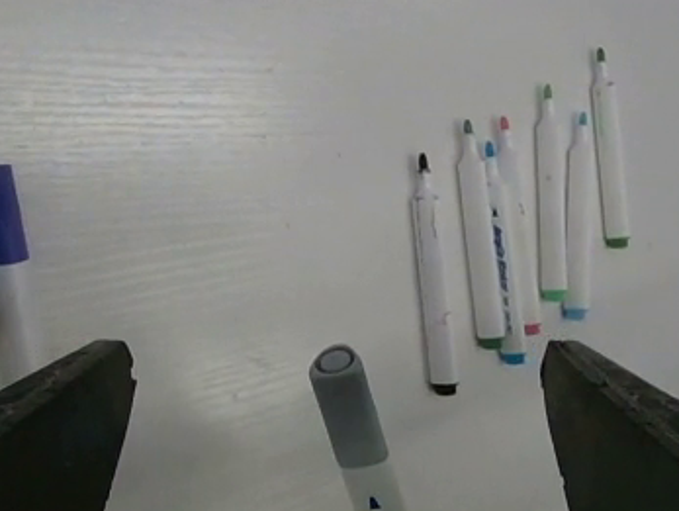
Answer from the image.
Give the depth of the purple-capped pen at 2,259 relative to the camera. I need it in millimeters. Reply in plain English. Somewhere near 236 mm.
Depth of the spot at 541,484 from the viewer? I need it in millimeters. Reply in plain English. Looks like 410 mm.
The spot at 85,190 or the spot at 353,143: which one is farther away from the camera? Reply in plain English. Probably the spot at 353,143.
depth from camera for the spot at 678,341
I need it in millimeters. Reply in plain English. About 486 mm.
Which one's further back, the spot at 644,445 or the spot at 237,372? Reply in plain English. The spot at 237,372 is further away.
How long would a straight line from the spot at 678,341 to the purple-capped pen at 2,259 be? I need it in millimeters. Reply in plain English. About 411 mm apart.
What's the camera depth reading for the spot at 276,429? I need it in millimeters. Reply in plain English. Depth: 305 mm.
